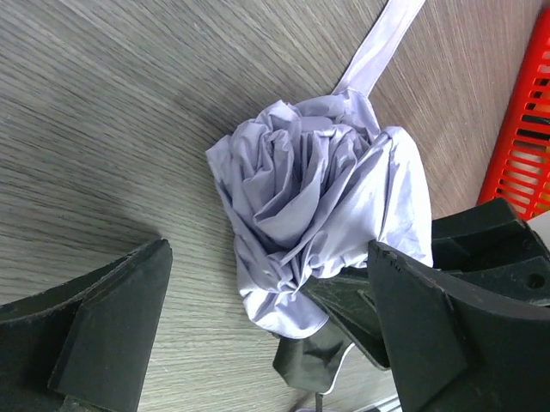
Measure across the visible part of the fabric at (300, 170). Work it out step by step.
True size ≈ 8.8 cm
Edges: (213, 174), (421, 166)
Size in pixels = √((421 - 213)² + (174 - 166)²) = 208 px
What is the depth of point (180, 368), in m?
0.192
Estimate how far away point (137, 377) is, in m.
0.112
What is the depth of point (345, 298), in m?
0.180
